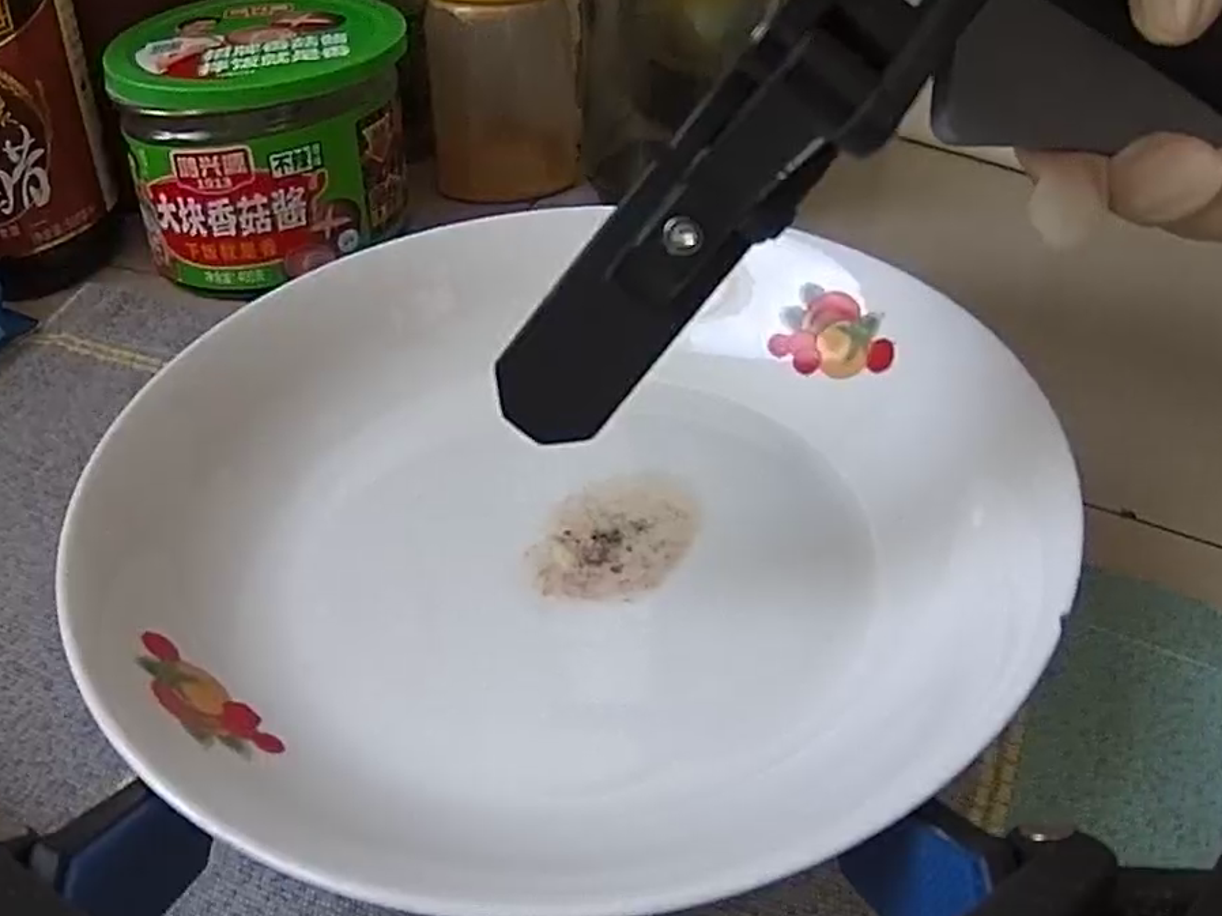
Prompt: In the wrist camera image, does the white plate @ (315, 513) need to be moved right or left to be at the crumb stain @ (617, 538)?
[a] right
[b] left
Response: [a]

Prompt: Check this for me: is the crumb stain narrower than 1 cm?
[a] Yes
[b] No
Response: [b]

